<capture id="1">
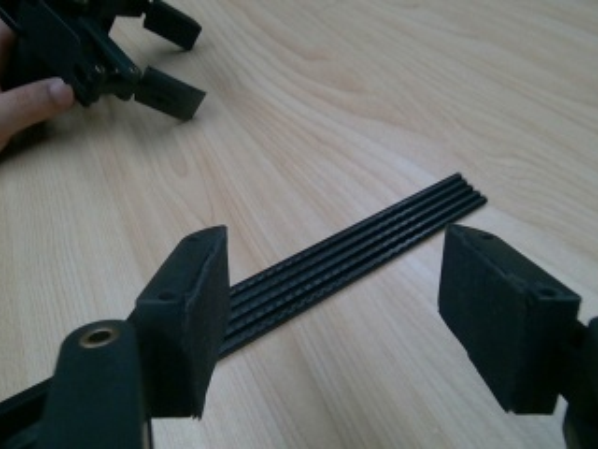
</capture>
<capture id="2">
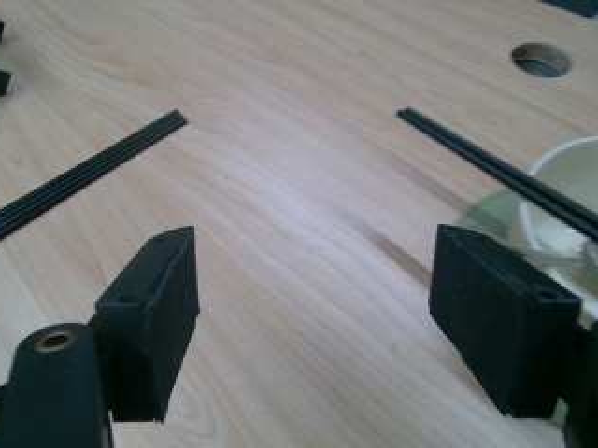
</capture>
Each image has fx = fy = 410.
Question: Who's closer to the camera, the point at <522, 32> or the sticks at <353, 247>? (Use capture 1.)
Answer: the sticks at <353, 247>

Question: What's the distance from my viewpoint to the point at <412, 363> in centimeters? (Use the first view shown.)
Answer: 16.1 cm

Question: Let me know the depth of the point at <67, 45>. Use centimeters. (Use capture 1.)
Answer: 22.7 cm

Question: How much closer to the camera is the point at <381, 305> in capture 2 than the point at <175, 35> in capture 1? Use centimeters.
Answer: 7.7 cm

